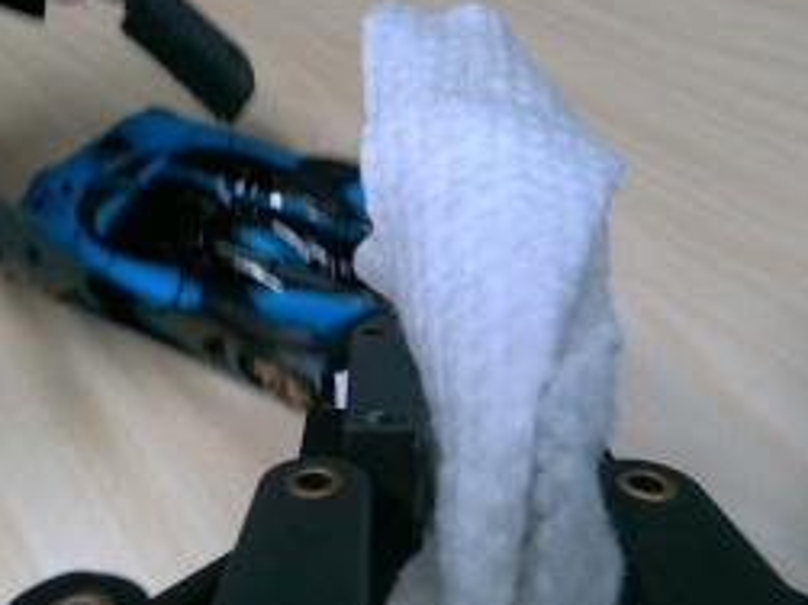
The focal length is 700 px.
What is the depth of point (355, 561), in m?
0.061
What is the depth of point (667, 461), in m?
0.149
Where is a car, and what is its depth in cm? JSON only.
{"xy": [210, 223], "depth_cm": 17.4}
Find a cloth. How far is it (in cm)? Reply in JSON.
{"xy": [490, 175], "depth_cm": 8.6}
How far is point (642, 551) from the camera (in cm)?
6.5
